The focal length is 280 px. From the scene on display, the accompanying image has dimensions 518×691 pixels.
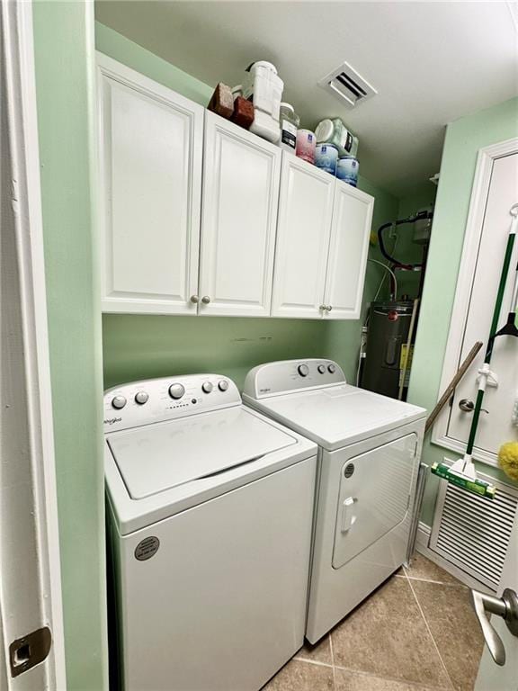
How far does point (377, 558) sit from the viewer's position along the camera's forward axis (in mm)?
1496

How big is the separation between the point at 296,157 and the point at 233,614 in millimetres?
1914

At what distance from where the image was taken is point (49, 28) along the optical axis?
1.33ft

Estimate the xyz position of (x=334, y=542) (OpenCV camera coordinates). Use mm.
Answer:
(321, 839, 1214)

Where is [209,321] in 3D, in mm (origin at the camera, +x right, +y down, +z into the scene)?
(-290, -138, 1649)

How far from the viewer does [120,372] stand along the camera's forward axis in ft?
4.62

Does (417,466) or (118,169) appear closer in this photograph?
(118,169)

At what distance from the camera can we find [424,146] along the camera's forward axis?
6.19ft

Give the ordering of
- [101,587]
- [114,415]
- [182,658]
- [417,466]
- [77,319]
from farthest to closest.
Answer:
[417,466], [114,415], [182,658], [101,587], [77,319]

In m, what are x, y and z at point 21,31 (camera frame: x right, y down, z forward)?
(-0.27, -0.36, 0.32)

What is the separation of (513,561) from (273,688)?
48.9 inches

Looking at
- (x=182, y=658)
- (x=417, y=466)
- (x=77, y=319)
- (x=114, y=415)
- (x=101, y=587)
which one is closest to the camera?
(x=77, y=319)

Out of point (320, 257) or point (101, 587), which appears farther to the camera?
point (320, 257)

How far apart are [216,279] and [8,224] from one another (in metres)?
0.96

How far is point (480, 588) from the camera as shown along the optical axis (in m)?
1.61

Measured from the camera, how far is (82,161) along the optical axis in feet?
1.47

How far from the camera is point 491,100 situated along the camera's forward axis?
1491mm

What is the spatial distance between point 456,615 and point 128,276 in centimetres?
232

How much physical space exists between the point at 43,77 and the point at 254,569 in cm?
134

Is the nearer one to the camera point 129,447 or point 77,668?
point 77,668

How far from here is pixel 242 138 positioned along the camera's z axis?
1.22 m

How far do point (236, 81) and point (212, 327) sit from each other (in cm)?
126

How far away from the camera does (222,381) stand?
4.94 ft
